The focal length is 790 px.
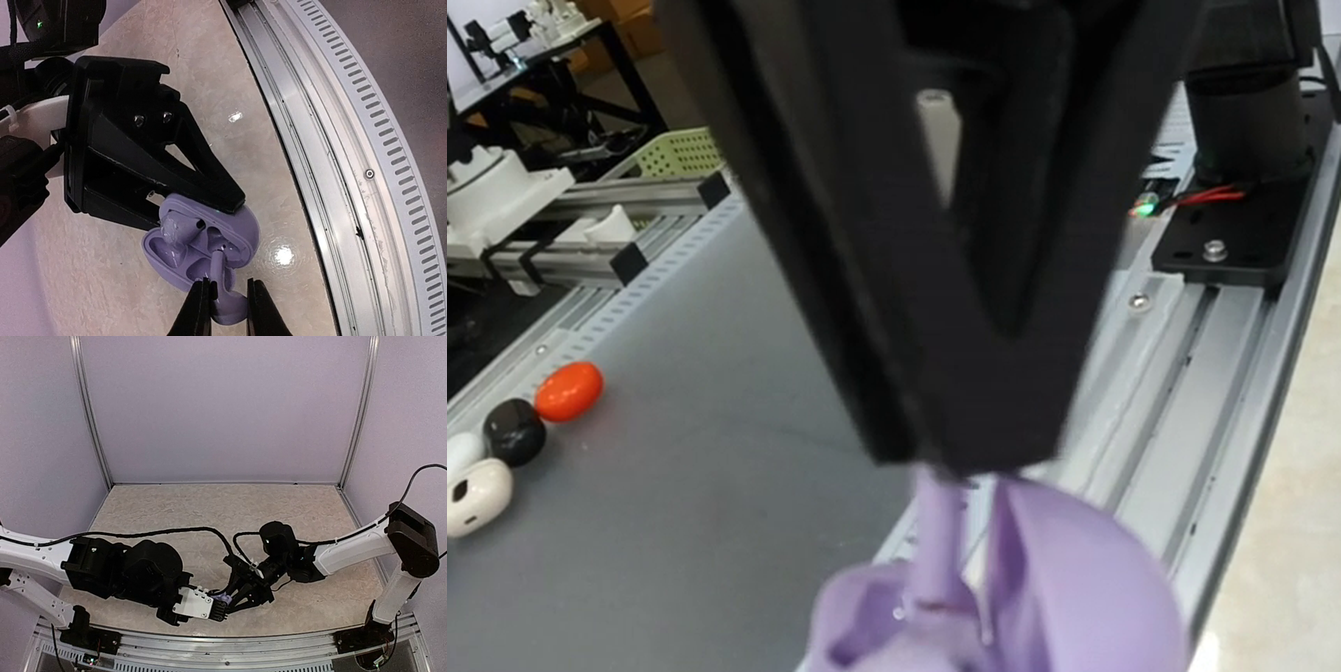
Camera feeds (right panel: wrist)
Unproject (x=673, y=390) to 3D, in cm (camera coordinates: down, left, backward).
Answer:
(3.4, 13.7, -48.4)

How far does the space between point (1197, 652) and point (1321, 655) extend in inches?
1.55

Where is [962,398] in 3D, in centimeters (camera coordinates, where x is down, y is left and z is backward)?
(0.7, -0.7, -8.3)

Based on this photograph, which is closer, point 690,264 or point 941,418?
point 941,418

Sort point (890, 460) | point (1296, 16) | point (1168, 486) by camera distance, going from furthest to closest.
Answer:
1. point (1296, 16)
2. point (1168, 486)
3. point (890, 460)

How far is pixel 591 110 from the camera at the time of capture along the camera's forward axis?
11.459 ft

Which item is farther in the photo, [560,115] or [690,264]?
[560,115]

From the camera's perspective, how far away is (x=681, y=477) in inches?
16.14

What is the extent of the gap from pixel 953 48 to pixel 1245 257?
302mm

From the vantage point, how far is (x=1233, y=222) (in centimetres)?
39.2

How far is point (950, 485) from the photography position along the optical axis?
88 mm

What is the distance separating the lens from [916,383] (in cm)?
8.2

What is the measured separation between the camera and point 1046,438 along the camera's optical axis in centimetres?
8.8

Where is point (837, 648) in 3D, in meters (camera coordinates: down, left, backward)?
(0.039, 0.007, -0.096)

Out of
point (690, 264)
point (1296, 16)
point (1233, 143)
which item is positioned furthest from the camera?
point (690, 264)

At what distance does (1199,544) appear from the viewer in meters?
0.270

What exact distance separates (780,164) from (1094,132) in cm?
4.1

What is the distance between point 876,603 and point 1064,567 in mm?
26

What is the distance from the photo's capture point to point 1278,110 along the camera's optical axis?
379mm

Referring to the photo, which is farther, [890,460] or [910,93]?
[890,460]

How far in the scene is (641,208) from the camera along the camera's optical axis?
0.770 meters

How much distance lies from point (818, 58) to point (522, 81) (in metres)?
3.556
